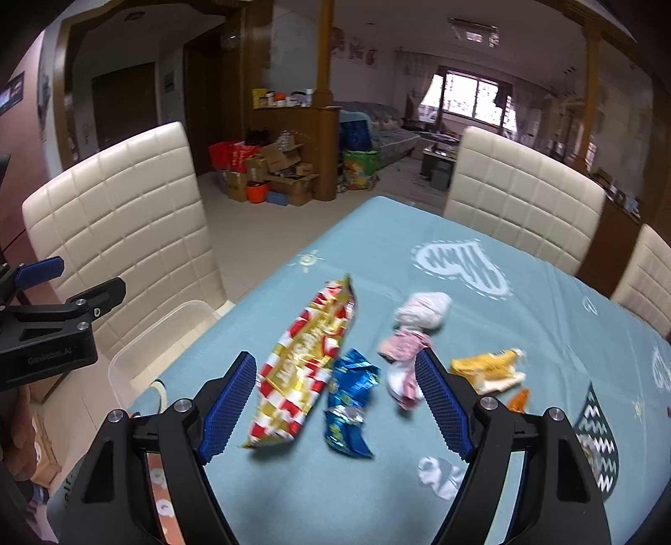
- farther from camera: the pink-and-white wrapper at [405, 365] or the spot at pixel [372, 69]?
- My answer is the spot at pixel [372, 69].
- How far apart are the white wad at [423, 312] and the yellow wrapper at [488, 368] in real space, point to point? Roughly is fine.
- approx 92 mm
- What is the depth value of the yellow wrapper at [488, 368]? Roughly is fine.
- It's 211 mm away.
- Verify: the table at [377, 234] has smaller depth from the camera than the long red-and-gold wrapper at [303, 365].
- No
